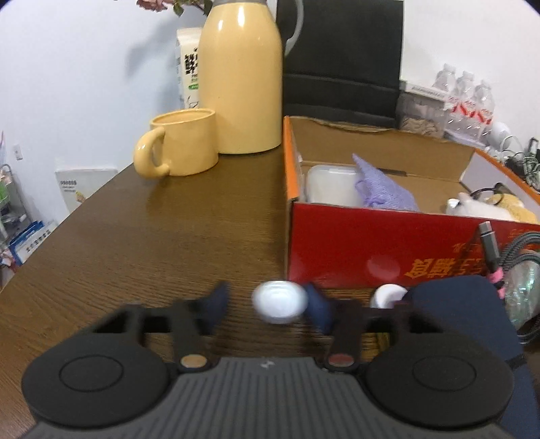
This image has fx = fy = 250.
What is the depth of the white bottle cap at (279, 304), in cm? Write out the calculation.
Actual size: about 2.8 cm
Edges: (279, 280), (279, 324)
Apparent size = 324 - 280 = 44 px
Depth = focal length * actual size / apparent size = 250 * 2.8 / 44 = 15.9 cm
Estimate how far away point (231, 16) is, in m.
0.27
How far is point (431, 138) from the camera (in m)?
0.31
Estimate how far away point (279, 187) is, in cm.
29.8
